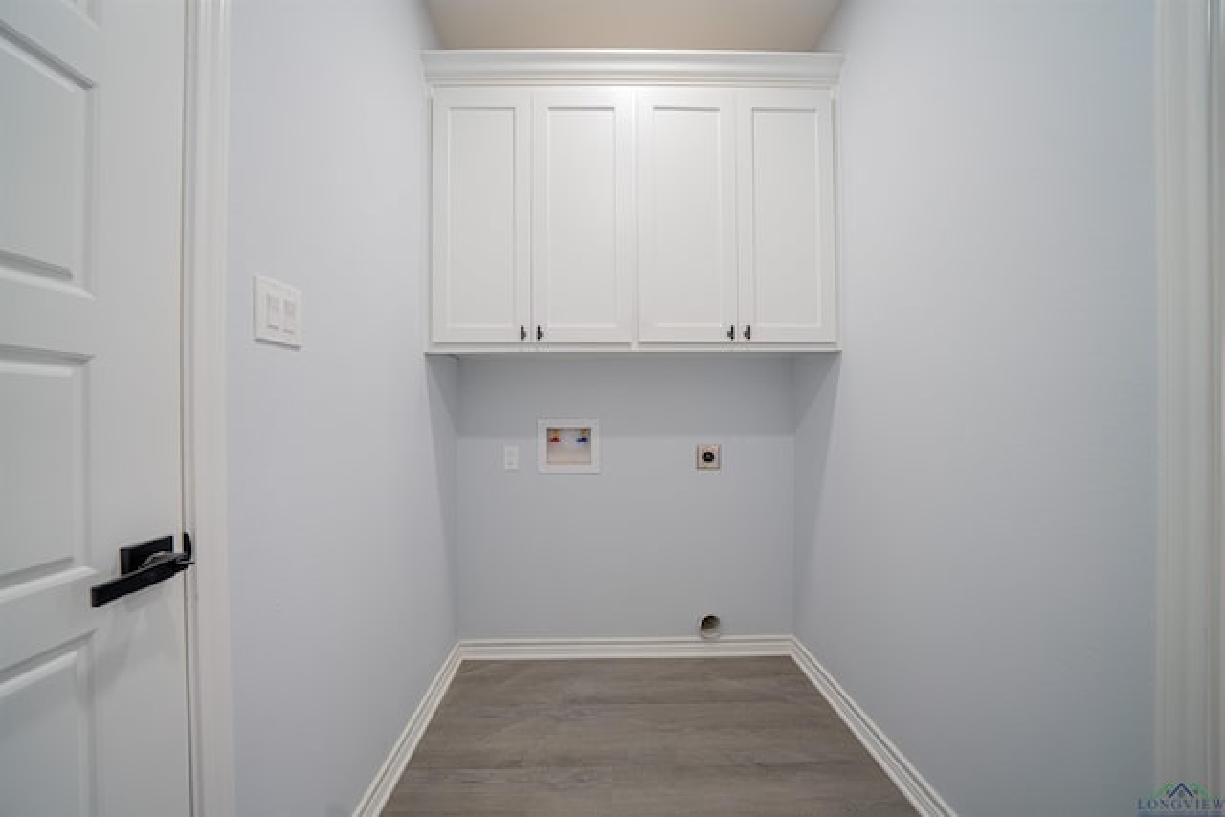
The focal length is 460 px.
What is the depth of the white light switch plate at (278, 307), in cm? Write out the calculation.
Edge pixels: (277, 280), (277, 345)
Real size: about 13.8 cm
Size in pixels = 345 - 280 = 65 px
Depth = focal length * real size / size in pixels = 460 * 13.8 / 65 = 97.7 cm
